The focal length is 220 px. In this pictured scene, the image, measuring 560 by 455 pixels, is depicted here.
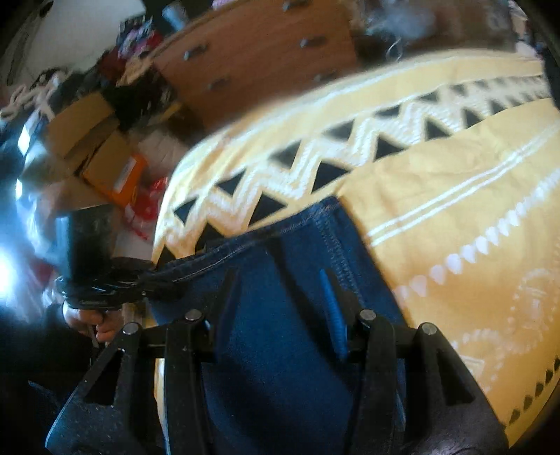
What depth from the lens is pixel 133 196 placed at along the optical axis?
691 millimetres

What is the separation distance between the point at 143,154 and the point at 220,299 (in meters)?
0.92

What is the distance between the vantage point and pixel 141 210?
730 mm

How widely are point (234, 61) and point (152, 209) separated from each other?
2.196 ft

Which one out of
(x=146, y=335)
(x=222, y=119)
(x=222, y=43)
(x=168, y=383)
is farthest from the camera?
(x=222, y=119)

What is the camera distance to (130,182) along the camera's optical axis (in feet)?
2.25

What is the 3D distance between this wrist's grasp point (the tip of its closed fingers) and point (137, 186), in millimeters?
836

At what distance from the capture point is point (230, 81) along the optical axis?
67.7 centimetres

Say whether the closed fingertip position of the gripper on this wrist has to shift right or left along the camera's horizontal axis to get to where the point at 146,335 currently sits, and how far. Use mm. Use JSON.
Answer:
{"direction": "left", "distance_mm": 54}

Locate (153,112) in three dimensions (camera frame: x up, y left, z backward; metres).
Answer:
(0.487, 0.518, -0.726)

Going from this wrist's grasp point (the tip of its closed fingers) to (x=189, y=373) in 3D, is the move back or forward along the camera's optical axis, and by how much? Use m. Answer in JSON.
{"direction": "back", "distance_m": 0.077}

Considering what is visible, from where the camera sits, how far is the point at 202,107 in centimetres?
74.2

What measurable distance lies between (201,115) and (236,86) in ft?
0.62

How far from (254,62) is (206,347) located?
0.86 meters

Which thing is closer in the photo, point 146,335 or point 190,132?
point 146,335

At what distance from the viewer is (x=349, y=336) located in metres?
0.07

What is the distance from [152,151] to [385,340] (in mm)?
979

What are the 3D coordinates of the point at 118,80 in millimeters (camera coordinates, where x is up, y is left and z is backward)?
(679, 729, -626)

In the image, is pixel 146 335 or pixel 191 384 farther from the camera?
pixel 146 335

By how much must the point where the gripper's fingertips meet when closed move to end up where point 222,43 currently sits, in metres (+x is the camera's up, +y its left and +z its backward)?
(0.697, 0.191, -0.425)

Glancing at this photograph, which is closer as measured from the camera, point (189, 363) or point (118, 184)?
point (189, 363)

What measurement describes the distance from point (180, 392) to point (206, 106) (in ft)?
2.98

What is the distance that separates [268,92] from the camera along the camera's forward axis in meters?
0.73

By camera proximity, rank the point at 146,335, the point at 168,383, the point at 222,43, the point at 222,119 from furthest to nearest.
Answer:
the point at 222,119
the point at 222,43
the point at 146,335
the point at 168,383

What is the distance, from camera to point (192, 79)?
2.117 ft

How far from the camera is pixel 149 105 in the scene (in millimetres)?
703

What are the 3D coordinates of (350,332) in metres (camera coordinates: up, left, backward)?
(-0.042, -0.030, -0.073)
